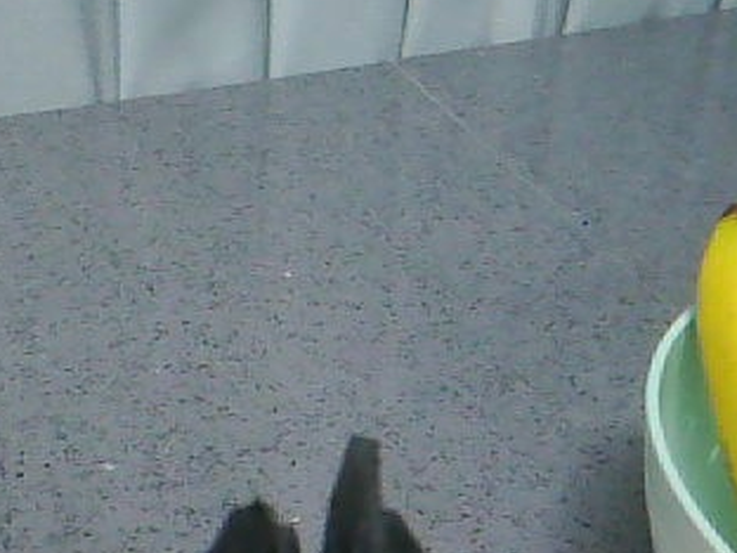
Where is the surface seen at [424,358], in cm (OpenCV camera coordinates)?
(2.4, 3.5, 50.0)

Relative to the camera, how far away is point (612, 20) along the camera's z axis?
2.707 feet

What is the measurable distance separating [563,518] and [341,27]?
1.304 feet

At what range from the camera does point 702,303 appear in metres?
0.363

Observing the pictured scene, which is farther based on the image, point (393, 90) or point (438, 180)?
point (393, 90)

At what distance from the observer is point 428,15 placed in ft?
2.472

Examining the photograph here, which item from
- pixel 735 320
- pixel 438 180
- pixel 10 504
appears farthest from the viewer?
pixel 438 180

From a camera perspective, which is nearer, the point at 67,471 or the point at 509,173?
the point at 67,471

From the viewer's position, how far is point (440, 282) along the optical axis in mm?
551

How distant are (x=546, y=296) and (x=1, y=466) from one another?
10.17 inches

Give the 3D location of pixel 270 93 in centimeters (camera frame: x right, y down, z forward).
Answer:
(-5.9, -11.0, 70.3)

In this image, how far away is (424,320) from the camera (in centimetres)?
52.5

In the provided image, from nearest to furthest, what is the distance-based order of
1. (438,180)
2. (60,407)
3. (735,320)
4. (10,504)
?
1. (735,320)
2. (10,504)
3. (60,407)
4. (438,180)

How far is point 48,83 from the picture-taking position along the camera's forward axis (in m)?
0.656

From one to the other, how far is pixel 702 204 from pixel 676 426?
29.4 centimetres

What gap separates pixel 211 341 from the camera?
1.640 ft

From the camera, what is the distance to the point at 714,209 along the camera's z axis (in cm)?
62.7

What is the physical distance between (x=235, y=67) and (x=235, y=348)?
10.71 inches

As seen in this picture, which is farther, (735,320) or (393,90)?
(393,90)

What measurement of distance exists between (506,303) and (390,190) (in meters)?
0.111

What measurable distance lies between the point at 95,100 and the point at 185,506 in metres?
0.332

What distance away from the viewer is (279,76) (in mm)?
724

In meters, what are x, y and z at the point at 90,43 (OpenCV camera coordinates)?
(-0.157, -0.131, 0.656)
